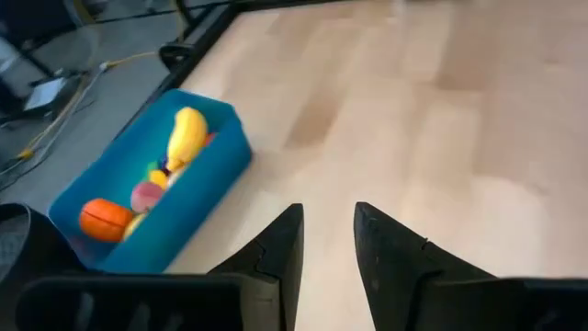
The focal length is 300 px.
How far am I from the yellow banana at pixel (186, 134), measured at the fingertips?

About 24.1 centimetres straight-line.

